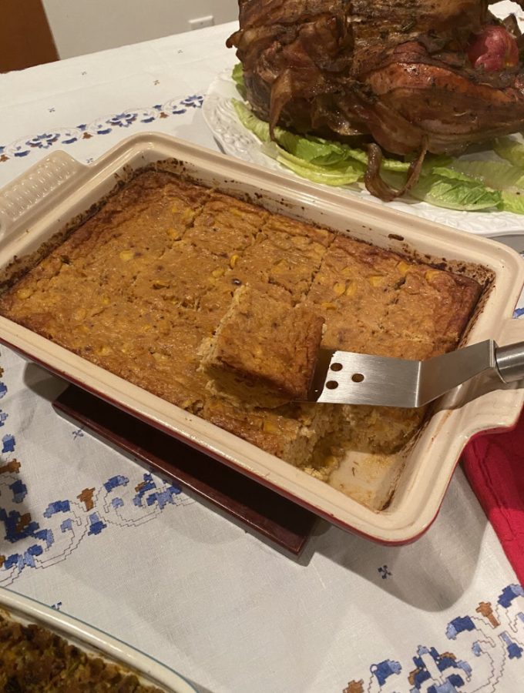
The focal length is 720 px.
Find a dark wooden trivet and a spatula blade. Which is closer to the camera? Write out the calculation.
Dark wooden trivet: at (194, 470), depth ≈ 48.9 cm
Spatula blade: at (395, 376), depth ≈ 44.1 cm
Depths: 44.1 < 48.9
Closer to the camera: spatula blade
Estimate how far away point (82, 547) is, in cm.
46.7
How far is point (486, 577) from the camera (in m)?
0.446
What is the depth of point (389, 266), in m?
0.522
